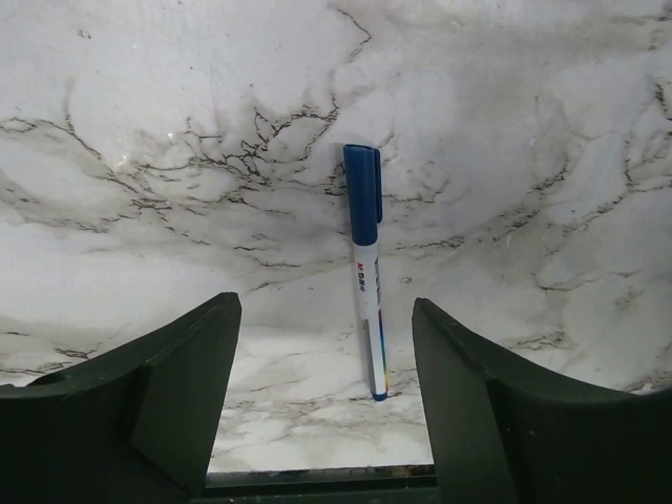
I wonder if the point at x=622, y=32 is further away from the camera than the point at x=570, y=363. no
I wonder if the point at x=621, y=216 is further away from the camera than the point at x=49, y=89. yes
I wonder if the point at x=69, y=126 is further away from the camera than the point at x=527, y=419. yes
If you measured straight from the point at x=69, y=126 to the point at x=622, y=32 with a ruler, what would you get? A rough figure will do. They're about 20 cm apart.
In three-dimensional space, how far apart are the point at x=164, y=306 and the point at x=621, y=216? A rough figure will do. The distance is about 22 cm.
Depth to the point at x=164, y=306, please. A rough figure will do. Estimated at 19 cm.
